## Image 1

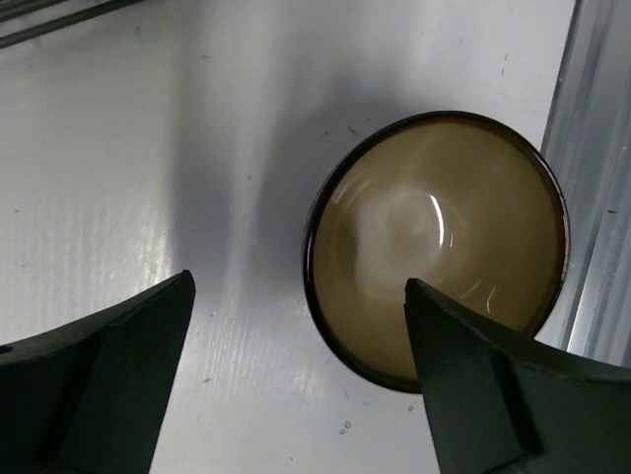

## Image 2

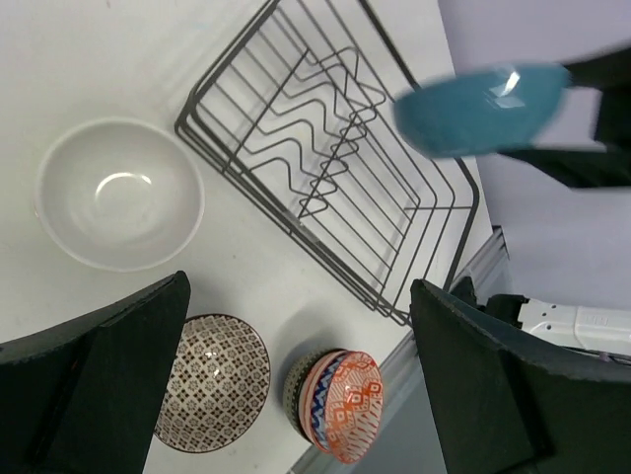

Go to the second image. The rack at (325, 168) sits 0.396 m from the gripper's fingertips.
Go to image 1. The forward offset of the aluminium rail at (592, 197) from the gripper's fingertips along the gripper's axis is 0.082 m.
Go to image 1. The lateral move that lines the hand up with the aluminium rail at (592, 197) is 0.168 m right.
